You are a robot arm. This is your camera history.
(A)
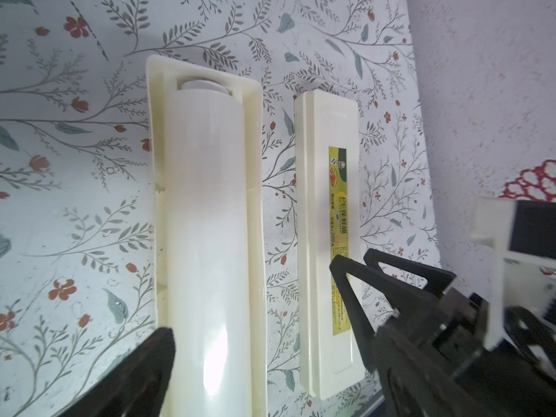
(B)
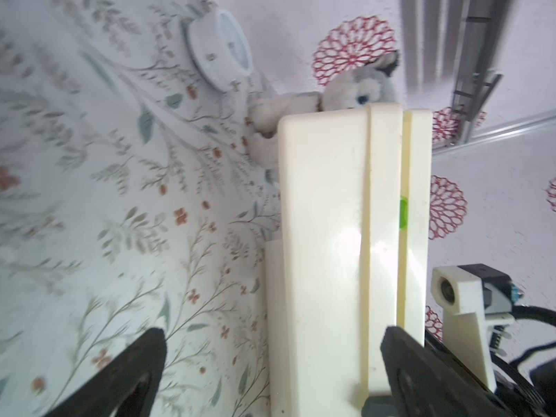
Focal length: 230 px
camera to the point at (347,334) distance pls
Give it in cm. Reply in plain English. The distance between the lens and the point at (347,334) is 16.8 cm.
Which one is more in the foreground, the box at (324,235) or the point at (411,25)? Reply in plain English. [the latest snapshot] Of the point at (411,25) and the box at (324,235), the one nearer the lens is the box at (324,235).
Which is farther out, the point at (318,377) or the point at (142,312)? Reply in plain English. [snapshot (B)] Between the point at (142,312) and the point at (318,377), the one that lies farther from the camera is the point at (142,312).
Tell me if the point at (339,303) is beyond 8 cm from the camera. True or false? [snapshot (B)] True
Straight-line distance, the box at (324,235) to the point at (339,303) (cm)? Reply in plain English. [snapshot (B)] Between the box at (324,235) and the point at (339,303), the distance is 4.9 cm.
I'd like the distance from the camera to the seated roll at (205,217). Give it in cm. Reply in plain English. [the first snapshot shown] The z-distance from the camera to the seated roll at (205,217) is 17.5 cm.
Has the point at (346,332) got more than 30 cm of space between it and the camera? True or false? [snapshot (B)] False
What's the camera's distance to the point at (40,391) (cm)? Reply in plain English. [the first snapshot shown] The distance between the camera and the point at (40,391) comes out to 17.9 cm.
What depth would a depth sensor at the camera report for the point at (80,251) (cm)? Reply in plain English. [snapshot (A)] Relative to the camera, the point at (80,251) sits at a depth of 19.0 cm.
